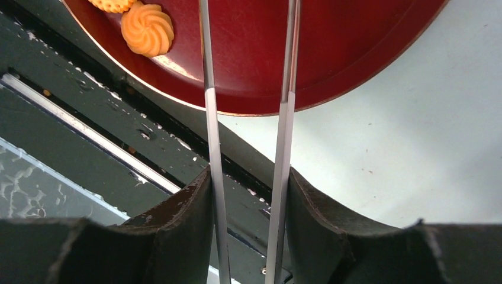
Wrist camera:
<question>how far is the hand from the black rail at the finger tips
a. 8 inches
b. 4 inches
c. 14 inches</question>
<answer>a</answer>
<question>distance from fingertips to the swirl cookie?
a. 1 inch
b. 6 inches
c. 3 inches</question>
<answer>b</answer>
